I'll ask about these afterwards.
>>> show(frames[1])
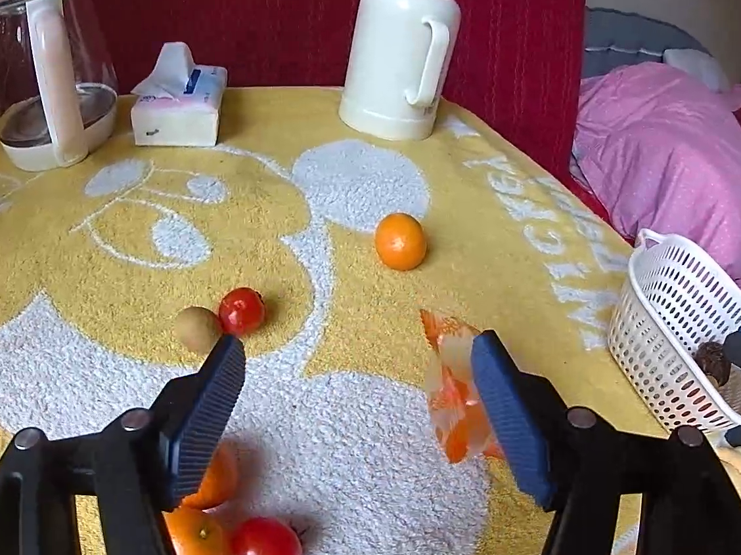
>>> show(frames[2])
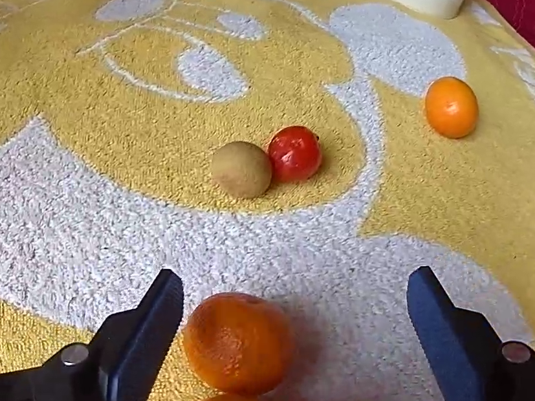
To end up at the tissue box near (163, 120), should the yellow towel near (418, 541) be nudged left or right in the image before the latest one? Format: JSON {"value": "left"}
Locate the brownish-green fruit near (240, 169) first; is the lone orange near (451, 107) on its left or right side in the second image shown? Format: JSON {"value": "right"}
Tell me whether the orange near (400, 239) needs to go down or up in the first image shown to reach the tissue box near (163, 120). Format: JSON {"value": "up"}
